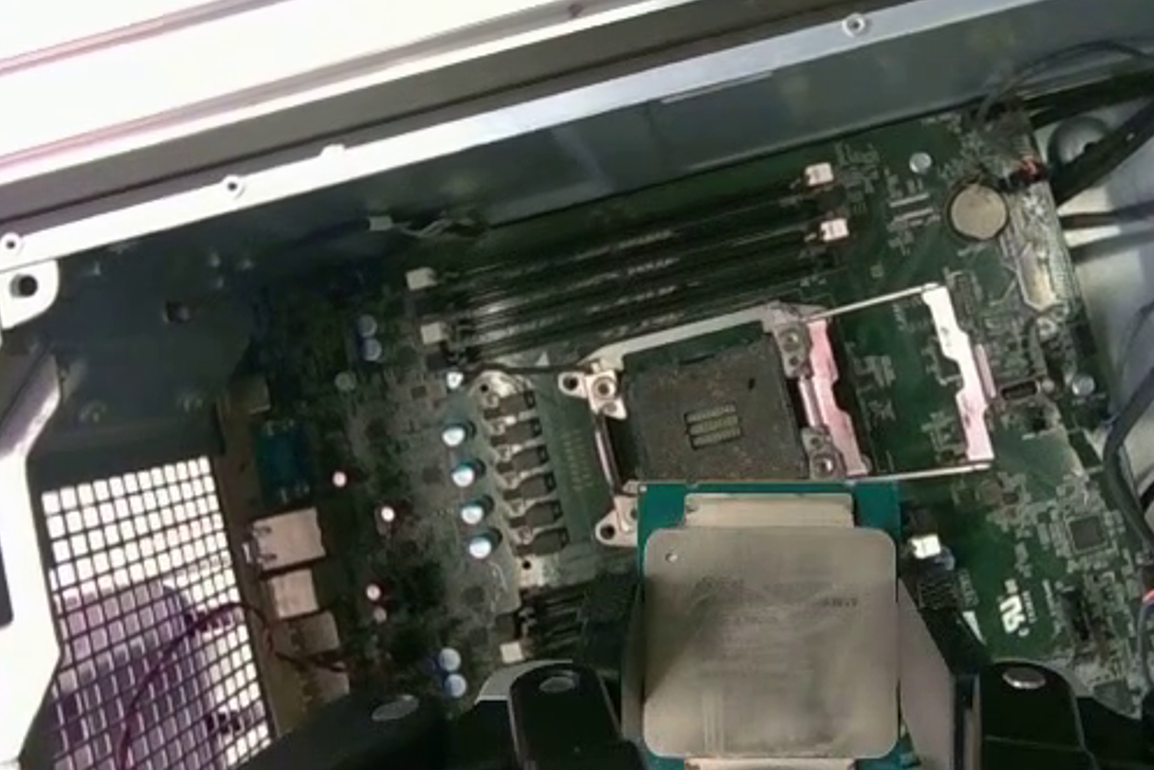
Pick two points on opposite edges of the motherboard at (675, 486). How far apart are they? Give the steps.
Physical size ≈ 30.2 cm
Edge pixels: (258, 574), (1103, 397)
Apparent size = √((1103 − 258)² + (574 − 397)²) = 863 px
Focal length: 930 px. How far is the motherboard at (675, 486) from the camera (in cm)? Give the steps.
Distance from the camera = focal length × physical size ÷ apparent size = 930 × 30.2 ÷ 863 = 32.5 cm
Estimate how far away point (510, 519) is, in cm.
33.6
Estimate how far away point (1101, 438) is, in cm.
33.5
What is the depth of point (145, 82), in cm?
37.0
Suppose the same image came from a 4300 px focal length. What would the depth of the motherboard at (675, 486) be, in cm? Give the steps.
Distance from the camera = focal length × physical size ÷ apparent size = 4300 × 30.2 ÷ 863 = 150.5 cm
